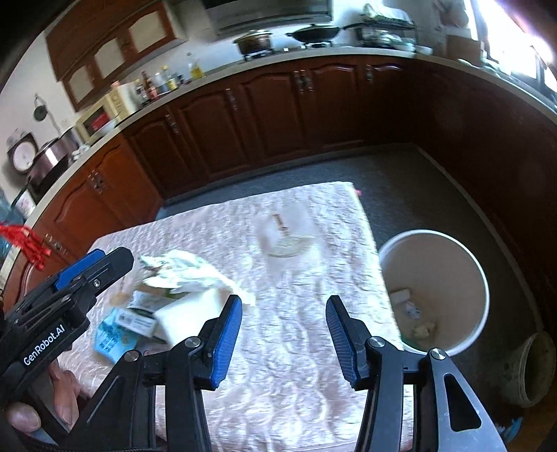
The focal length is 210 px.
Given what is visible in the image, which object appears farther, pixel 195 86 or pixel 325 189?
pixel 195 86

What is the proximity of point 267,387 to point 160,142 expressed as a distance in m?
1.480

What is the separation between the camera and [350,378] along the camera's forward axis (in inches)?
2.67

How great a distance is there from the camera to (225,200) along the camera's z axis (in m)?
1.387

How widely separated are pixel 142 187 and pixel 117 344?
1.327 meters

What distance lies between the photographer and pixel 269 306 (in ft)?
0.937

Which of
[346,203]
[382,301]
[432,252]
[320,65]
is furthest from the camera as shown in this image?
[320,65]

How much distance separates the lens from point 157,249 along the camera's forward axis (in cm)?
42.5

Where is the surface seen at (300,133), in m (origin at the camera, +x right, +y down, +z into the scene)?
(0.128, -0.736, 1.244)

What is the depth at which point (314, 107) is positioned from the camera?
1.111 metres

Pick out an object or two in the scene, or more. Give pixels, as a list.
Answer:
- bin (480,278)

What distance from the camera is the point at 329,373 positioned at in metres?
0.203

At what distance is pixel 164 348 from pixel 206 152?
1.308m

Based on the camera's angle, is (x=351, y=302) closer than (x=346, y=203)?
Yes

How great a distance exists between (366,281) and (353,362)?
0.216 meters

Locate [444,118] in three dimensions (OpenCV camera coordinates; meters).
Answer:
(0.995, -0.785, 0.842)

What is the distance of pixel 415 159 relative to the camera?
126.7 cm

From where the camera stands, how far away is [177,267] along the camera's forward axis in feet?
0.909
